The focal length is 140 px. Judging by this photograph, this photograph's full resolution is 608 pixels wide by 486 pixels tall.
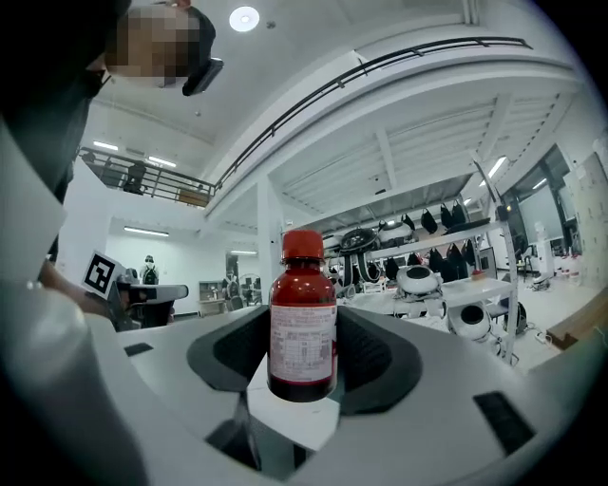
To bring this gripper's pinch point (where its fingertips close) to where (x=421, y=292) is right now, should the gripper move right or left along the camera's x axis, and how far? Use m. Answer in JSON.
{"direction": "right", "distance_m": 0.781}

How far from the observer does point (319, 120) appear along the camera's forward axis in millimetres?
1219

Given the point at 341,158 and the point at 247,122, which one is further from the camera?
the point at 247,122

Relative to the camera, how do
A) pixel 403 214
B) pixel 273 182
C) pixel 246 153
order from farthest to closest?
pixel 246 153
pixel 273 182
pixel 403 214

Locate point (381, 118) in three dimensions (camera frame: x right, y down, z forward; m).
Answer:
(0.710, -1.164, 0.978)

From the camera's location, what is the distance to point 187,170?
4257 mm

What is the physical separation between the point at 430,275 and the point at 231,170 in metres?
4.18

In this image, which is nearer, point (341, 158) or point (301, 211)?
point (341, 158)

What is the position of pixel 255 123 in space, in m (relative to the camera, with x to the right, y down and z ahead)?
(-1.260, -3.075, 2.935)

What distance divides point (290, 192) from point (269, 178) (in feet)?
2.83

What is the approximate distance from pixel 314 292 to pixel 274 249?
1.44 m

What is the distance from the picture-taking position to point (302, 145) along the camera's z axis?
1343 millimetres

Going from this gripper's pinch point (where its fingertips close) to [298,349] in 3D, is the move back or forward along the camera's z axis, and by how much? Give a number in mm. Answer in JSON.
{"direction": "back", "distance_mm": 26}

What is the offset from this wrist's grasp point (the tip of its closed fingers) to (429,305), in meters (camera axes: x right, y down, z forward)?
(0.796, 0.333, 0.587)

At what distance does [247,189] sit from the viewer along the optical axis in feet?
6.30

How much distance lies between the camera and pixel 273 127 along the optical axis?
205.3cm

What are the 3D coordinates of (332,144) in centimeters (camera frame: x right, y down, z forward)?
(30.2, -105.3, 133.1)

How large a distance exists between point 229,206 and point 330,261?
207.7 centimetres

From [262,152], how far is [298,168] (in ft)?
1.70

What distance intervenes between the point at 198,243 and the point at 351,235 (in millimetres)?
4424

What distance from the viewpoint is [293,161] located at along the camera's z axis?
4.980 ft

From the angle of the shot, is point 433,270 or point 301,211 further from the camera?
point 301,211

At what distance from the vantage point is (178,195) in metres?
2.72

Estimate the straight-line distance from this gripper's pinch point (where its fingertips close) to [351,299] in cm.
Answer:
136.1

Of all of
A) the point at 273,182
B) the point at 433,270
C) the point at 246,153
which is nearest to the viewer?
the point at 433,270

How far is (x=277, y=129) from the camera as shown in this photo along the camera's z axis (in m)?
2.01

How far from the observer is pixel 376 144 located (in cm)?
155.1
